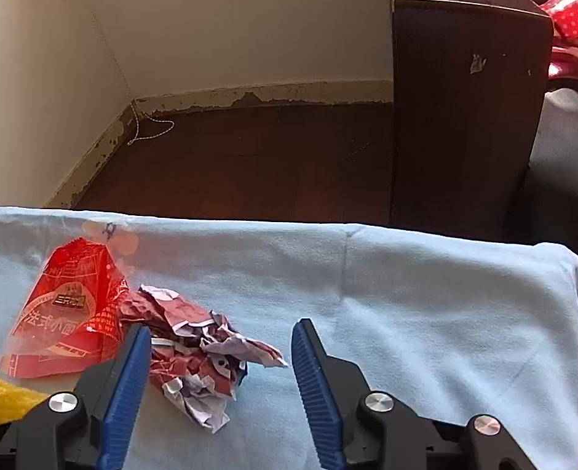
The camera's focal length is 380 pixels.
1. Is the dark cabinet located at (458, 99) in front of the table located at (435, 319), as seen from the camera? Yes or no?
No.
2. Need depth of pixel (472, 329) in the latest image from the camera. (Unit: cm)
About 16.2 cm.
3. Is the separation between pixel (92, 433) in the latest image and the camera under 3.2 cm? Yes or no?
No.
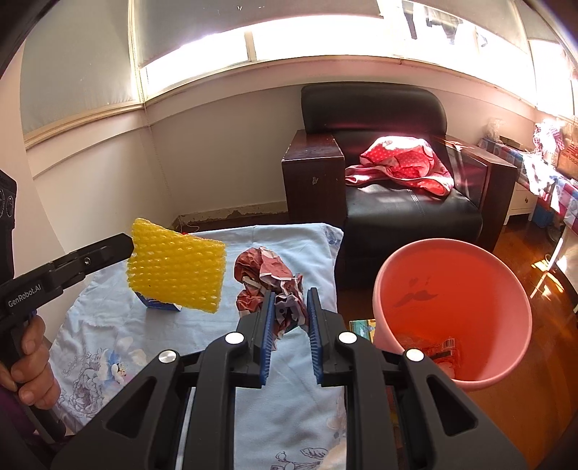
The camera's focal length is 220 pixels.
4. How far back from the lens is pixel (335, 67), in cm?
About 92.0 cm.
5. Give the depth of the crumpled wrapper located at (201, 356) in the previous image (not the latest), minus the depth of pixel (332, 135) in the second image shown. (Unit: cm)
-81.1 cm.
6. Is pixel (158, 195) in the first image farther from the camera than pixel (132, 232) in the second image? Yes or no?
Yes.
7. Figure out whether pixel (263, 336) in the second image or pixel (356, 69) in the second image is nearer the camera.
Pixel (263, 336) in the second image.
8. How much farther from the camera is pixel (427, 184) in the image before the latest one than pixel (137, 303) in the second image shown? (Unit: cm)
16.7 cm.
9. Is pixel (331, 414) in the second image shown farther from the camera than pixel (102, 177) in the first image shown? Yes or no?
No.
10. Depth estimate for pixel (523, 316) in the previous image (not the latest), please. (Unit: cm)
About 15.7 cm.
